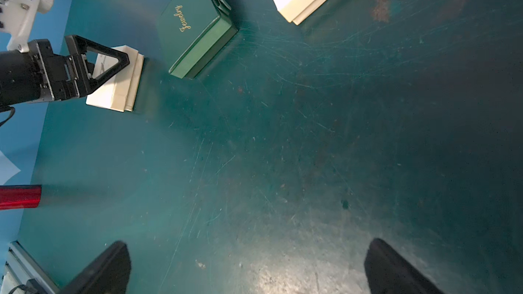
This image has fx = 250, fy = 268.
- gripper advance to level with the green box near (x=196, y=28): 21.0 cm
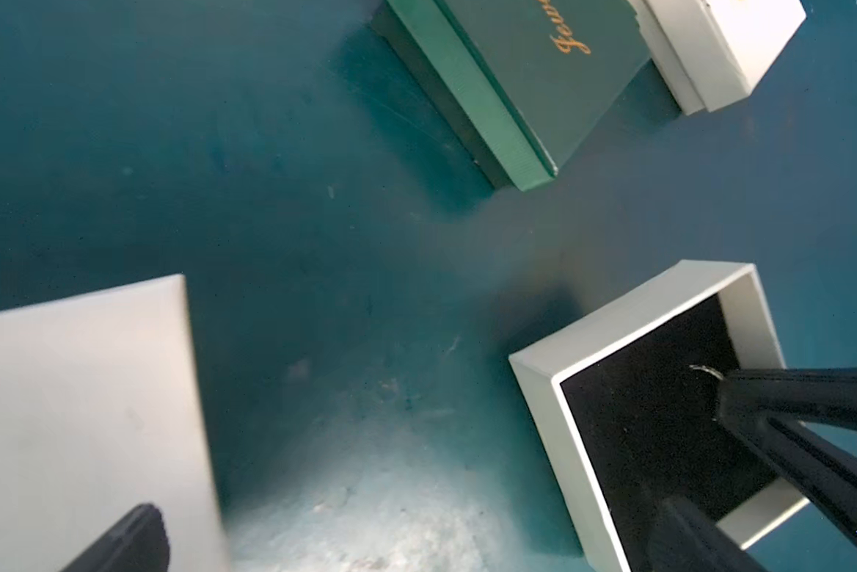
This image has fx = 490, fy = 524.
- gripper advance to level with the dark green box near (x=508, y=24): 11.3 cm
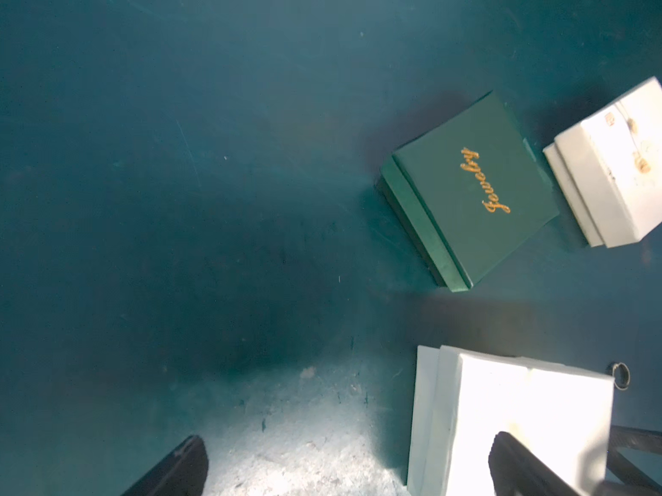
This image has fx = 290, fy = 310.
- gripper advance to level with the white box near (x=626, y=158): 14.5 cm
